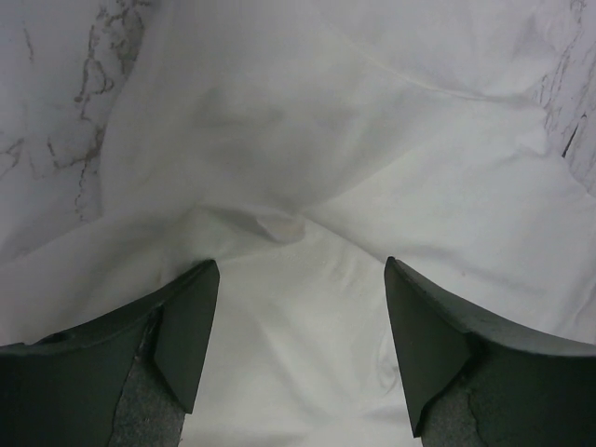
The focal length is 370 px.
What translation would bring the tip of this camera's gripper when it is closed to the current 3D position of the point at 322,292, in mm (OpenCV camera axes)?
(12, 18, 48)

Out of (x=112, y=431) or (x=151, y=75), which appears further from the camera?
(x=151, y=75)

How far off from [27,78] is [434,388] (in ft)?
0.458

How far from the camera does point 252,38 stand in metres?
0.134

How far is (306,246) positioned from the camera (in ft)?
0.594

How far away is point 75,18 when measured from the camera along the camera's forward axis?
10.4cm

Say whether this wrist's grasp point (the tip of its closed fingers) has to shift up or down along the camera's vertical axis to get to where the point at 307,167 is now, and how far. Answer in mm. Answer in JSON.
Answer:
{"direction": "up", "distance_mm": 45}

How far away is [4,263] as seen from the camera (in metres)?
0.112

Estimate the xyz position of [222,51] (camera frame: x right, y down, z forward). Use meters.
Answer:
(-0.029, -0.062, 0.129)

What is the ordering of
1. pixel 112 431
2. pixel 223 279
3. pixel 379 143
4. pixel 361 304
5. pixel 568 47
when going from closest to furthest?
1. pixel 112 431
2. pixel 223 279
3. pixel 379 143
4. pixel 361 304
5. pixel 568 47

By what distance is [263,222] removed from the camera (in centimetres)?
16.2

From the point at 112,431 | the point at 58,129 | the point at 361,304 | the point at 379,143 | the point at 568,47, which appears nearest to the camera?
the point at 112,431

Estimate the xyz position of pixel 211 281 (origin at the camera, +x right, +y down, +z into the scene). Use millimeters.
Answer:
(-35, 22, 140)

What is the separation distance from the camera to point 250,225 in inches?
6.26

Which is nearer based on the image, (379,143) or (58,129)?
(58,129)

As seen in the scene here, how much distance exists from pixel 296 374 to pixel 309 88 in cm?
15.2

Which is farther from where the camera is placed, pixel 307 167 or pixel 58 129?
pixel 307 167

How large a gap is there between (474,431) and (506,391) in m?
0.020

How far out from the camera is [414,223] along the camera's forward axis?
22.5 cm

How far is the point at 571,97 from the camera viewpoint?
0.952ft

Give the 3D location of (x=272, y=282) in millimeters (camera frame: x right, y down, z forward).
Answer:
(-15, 28, 176)

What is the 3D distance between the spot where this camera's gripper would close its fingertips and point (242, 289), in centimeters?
3.3

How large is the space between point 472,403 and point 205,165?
11.4 centimetres

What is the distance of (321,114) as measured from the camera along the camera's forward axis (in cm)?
16.1

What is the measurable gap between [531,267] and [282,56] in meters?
0.333

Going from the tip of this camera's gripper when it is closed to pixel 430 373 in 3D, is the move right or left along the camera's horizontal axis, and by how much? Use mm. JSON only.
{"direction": "right", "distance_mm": 35}

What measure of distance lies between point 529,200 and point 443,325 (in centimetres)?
27.4
